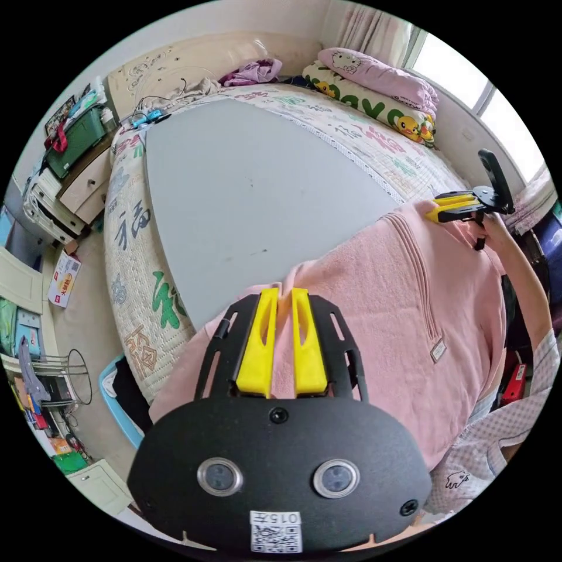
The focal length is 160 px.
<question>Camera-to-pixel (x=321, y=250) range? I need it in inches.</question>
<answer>~8.6 inches</answer>
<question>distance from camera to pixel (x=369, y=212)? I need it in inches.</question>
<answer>~9.9 inches</answer>
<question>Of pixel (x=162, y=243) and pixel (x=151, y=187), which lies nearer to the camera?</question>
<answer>Pixel (x=162, y=243)</answer>
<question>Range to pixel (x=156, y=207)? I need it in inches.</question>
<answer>~10.1 inches</answer>
